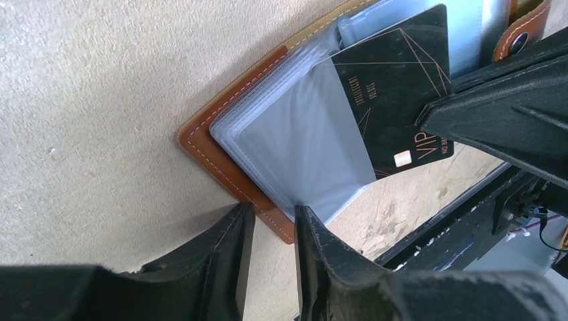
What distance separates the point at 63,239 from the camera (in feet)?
0.36

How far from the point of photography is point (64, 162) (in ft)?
0.33

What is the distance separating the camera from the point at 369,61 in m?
0.12

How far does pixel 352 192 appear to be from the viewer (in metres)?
0.16

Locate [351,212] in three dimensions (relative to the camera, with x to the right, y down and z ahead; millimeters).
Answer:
(44, 35, 203)

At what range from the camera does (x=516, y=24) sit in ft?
0.41

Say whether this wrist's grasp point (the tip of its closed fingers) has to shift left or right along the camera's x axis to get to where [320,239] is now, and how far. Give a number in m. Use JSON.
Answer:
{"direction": "right", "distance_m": 0.018}

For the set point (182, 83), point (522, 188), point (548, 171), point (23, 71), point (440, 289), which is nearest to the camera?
point (440, 289)

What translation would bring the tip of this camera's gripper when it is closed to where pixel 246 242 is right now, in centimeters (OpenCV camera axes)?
(-1.0, 0.9, -2.7)

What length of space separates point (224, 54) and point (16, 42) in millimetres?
61

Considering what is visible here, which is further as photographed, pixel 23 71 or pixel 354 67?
pixel 354 67

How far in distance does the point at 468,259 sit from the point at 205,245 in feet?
1.32

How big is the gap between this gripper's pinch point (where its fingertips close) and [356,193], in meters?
0.05

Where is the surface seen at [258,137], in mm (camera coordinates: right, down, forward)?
(-12, -10, 115)

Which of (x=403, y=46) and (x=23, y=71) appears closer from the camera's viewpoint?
(x=23, y=71)

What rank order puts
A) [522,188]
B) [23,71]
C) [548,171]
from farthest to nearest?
[522,188], [548,171], [23,71]

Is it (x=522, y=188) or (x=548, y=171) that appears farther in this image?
(x=522, y=188)

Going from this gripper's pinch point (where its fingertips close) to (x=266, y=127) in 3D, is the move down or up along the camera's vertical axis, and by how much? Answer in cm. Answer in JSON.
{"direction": "up", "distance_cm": 3.8}

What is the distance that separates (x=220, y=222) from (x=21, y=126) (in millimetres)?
70

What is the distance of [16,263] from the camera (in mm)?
106

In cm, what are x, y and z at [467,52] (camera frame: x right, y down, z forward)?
(8.5, -5.2, 13.5)

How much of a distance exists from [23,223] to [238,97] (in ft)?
0.29

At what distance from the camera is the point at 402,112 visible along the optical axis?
134 mm

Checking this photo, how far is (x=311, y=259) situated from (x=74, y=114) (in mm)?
90

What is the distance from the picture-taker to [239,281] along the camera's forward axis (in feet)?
0.34

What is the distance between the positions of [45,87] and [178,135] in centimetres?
4.3

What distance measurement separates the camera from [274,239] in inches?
6.85
